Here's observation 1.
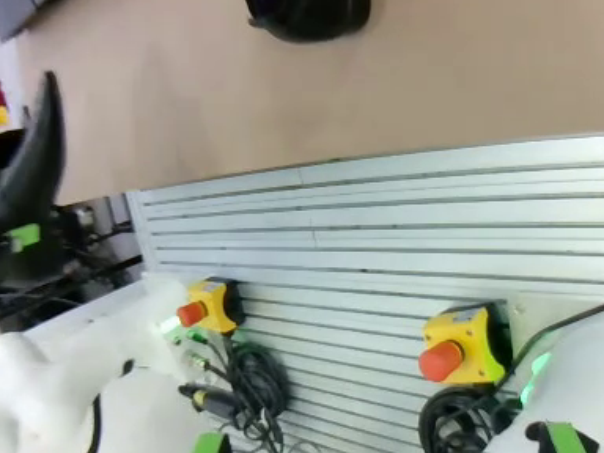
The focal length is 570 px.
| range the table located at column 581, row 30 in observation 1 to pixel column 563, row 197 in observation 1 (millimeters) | 220 |
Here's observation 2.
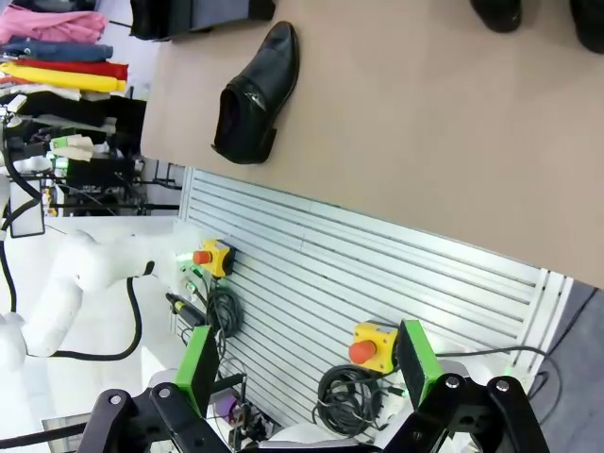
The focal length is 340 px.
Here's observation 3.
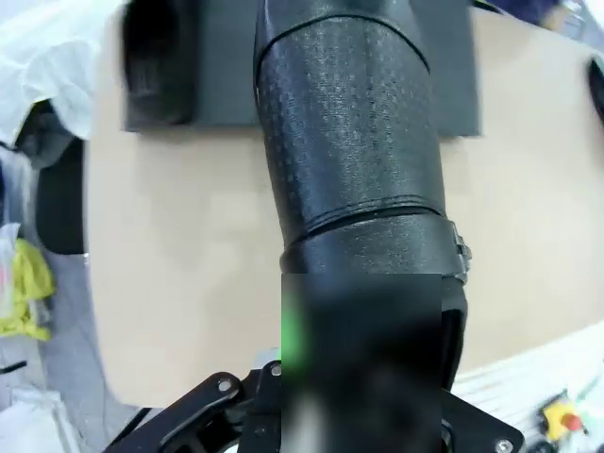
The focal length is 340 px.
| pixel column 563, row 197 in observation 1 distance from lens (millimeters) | 524 |
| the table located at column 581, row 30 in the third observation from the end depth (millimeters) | 345 |
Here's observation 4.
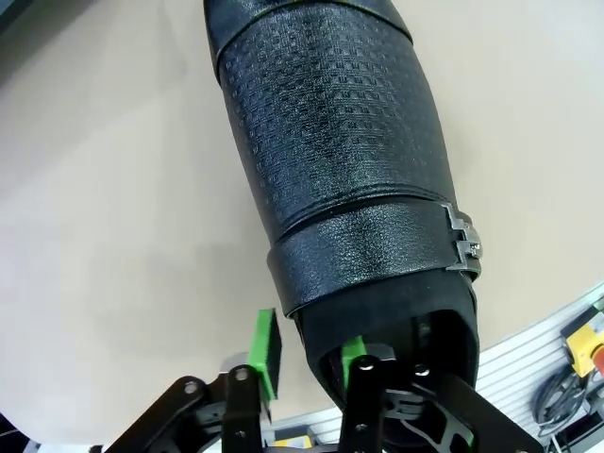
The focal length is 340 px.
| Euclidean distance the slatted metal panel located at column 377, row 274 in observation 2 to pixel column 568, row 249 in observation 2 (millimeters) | 366 |
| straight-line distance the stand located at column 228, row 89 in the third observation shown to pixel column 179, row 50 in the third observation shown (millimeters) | 88 |
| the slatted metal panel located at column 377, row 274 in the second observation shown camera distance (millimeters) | 636 |
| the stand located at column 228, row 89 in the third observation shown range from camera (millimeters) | 346 |
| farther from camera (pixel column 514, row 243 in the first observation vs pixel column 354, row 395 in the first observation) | pixel column 354, row 395 in the first observation |
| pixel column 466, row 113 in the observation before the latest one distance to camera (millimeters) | 380 |
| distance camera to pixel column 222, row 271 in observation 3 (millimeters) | 404 |
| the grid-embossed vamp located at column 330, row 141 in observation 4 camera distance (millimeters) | 104 |
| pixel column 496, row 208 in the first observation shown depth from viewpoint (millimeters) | 582 |
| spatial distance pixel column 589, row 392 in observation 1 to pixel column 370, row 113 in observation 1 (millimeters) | 306 |
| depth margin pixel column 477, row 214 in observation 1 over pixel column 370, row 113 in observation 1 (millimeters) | 106 |
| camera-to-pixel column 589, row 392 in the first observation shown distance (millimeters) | 421 |
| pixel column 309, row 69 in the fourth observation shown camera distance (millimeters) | 105 |
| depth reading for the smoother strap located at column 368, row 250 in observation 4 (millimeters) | 98 |
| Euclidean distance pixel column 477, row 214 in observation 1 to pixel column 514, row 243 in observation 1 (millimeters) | 52 |
